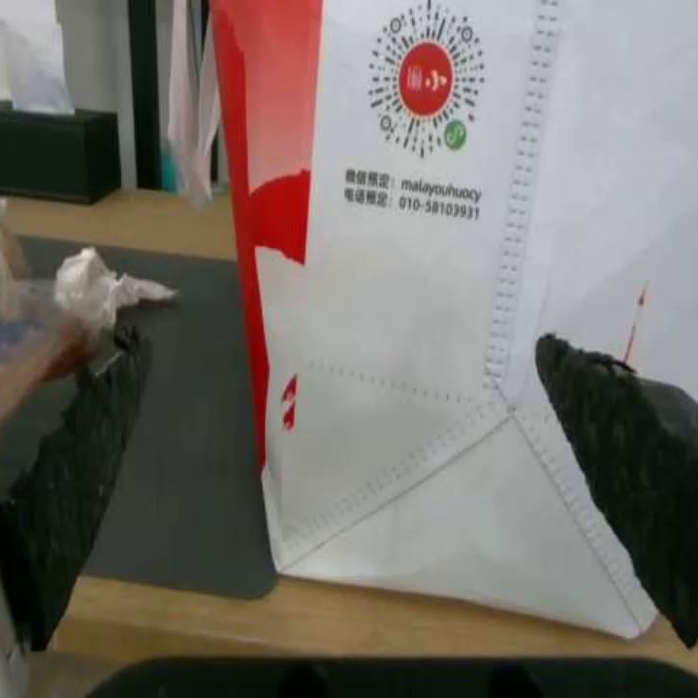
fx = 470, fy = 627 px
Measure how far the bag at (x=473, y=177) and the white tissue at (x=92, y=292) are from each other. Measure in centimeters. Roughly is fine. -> roughly 39 centimeters
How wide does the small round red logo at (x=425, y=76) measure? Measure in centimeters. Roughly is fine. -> roughly 2 centimeters
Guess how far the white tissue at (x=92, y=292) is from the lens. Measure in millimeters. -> roughly 462 millimeters
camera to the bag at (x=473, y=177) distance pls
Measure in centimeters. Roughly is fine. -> roughly 19 centimeters
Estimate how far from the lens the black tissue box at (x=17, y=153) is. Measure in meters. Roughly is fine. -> roughly 0.73 meters
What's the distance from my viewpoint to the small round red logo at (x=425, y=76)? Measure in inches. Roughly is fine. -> roughly 7 inches
